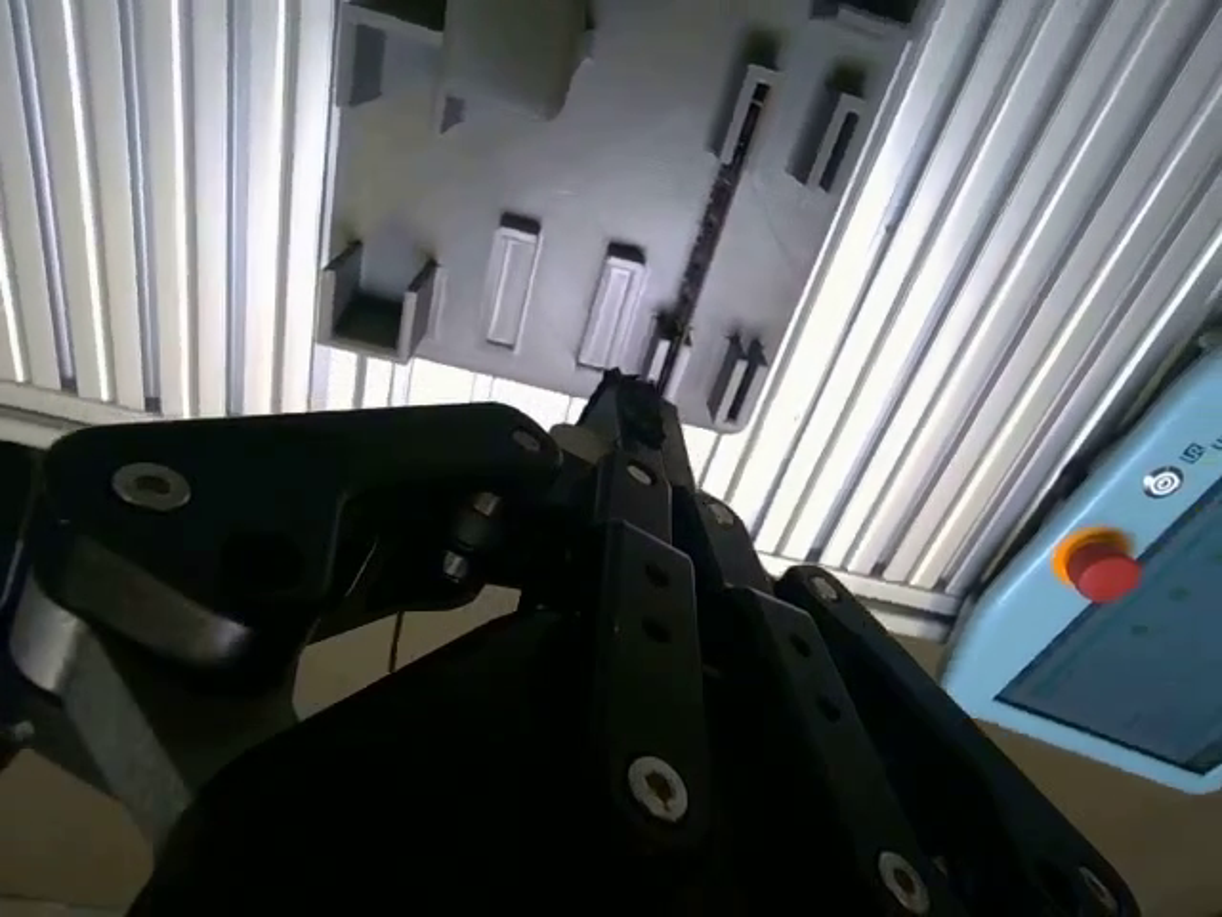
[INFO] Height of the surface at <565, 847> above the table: 11.7 in.
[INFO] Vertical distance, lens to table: 13.1 in.
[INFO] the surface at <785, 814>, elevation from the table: 11.3 in.
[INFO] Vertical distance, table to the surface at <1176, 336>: 0.0 in.
